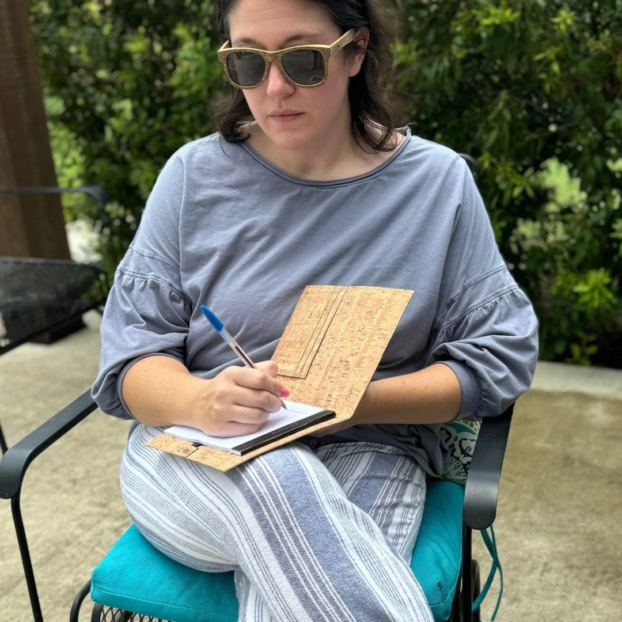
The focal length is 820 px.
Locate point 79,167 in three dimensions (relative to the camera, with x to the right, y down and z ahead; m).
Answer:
(-1.23, -0.76, 4.36)

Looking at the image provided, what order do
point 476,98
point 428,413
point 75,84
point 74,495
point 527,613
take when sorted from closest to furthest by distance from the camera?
point 428,413
point 527,613
point 74,495
point 476,98
point 75,84

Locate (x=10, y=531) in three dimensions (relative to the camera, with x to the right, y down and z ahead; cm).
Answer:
(-96, 70, 263)

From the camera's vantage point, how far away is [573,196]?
3.75 metres

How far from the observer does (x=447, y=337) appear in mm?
1631

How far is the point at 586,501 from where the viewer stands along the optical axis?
2648 millimetres

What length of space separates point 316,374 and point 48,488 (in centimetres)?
178

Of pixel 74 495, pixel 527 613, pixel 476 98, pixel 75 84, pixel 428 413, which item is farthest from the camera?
pixel 75 84

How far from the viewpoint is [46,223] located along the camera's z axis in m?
4.10

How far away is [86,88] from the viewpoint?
4.28 metres

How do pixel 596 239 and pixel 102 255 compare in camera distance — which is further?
pixel 102 255

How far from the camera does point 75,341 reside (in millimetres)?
4152

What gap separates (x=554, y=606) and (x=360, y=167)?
131 cm

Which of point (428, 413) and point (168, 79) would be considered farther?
point (168, 79)

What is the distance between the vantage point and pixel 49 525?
2656mm

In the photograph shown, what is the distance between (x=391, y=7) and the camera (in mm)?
3209

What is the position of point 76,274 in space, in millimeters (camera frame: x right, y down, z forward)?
(-938, -146, 3295)

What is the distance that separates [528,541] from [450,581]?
3.71 ft

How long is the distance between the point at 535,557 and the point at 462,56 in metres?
1.87

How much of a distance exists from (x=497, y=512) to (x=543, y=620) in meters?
0.49

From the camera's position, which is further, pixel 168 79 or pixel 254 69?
pixel 168 79

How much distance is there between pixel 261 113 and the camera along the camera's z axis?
1.58 m

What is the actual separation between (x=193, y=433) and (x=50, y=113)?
3.34 metres
